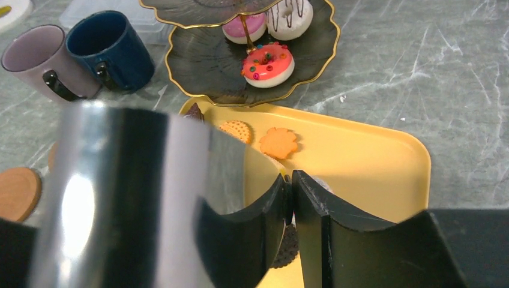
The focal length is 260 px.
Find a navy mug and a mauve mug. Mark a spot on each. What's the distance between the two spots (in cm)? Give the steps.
Navy mug: pixel (128, 72), depth ≈ 36.9 cm
Mauve mug: pixel (60, 70), depth ≈ 35.0 cm
Difference across the image ≈ 8.3 cm
Depth difference = 36.9 − 35.0 = 1.9 cm
Straight-line distance = √(difference across the image² + depth difference²) = √(8.3² + 1.9²) = 8.5 cm
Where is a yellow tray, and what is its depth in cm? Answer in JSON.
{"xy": [370, 159], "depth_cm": 29.7}
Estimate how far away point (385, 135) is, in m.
0.304
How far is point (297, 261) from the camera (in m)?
0.258
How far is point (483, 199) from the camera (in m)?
0.262
